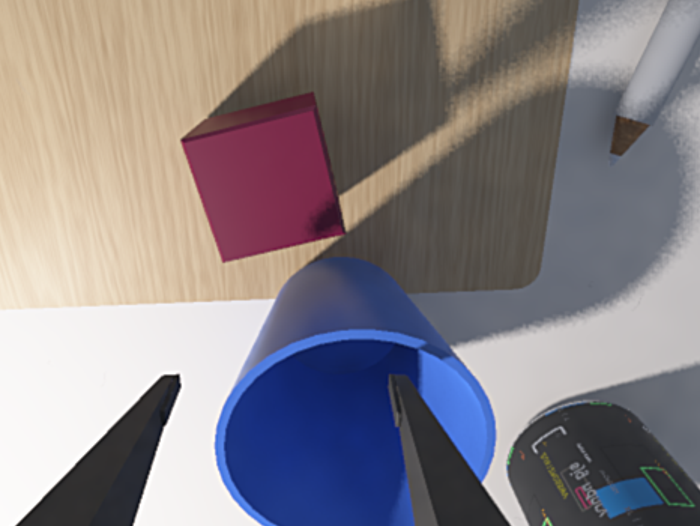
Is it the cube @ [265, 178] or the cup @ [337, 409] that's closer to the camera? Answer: the cube
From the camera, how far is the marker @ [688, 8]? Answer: 18.4cm
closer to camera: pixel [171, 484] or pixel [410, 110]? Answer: pixel [410, 110]
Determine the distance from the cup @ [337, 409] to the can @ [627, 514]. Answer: 11.9cm
